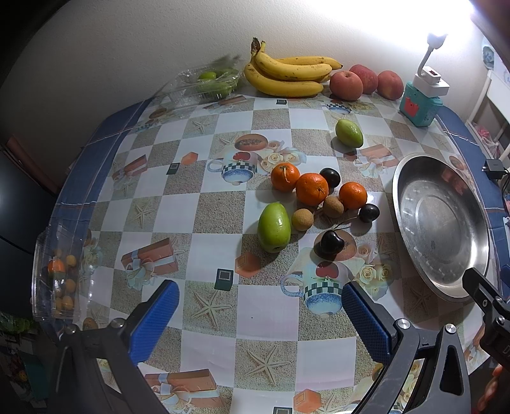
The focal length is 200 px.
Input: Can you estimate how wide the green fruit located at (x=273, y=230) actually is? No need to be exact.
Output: 3 cm
